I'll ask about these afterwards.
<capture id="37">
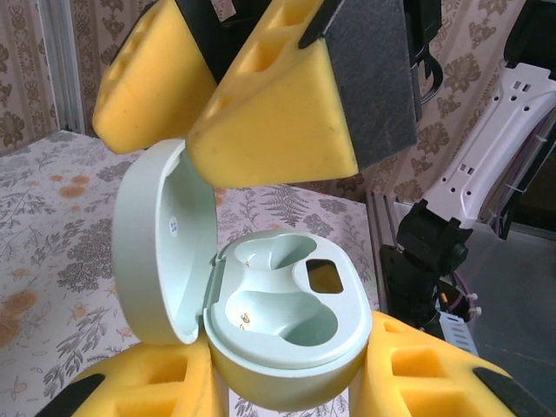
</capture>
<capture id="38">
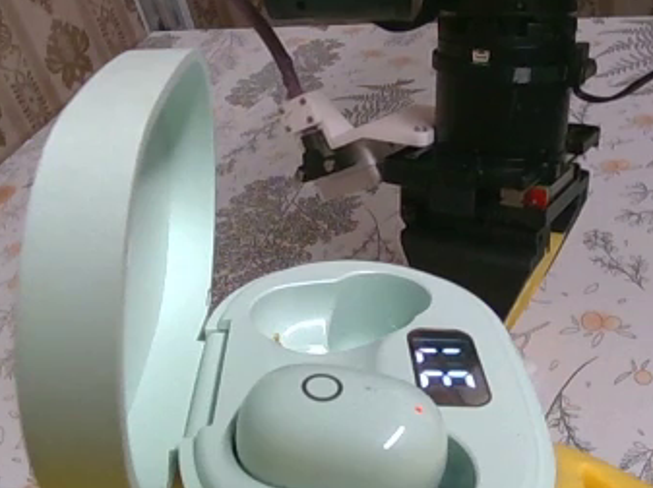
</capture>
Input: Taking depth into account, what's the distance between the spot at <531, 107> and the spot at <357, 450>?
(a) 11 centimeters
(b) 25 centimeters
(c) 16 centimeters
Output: (b) 25 centimeters
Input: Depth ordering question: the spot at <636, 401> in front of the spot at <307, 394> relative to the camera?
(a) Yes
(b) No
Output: (b) No
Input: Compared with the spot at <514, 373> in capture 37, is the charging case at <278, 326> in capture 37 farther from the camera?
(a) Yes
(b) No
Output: (b) No
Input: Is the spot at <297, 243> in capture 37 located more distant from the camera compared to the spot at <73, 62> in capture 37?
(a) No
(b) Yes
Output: (a) No
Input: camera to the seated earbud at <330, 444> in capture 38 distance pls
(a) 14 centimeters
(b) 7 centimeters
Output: (b) 7 centimeters
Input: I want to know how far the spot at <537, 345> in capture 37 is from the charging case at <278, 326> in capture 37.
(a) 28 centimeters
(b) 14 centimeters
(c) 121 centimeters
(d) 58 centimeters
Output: (d) 58 centimeters
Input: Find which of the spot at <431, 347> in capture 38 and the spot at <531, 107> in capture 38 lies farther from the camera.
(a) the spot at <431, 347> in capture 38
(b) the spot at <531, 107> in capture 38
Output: (b) the spot at <531, 107> in capture 38
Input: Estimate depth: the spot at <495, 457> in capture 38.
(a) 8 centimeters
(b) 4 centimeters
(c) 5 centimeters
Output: (a) 8 centimeters
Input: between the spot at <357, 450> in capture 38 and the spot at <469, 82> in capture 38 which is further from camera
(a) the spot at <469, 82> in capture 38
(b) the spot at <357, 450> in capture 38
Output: (a) the spot at <469, 82> in capture 38
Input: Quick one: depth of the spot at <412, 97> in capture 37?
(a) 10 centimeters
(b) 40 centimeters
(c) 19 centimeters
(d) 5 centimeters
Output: (a) 10 centimeters
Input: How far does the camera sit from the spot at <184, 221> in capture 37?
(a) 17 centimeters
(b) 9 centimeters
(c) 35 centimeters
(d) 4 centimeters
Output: (b) 9 centimeters
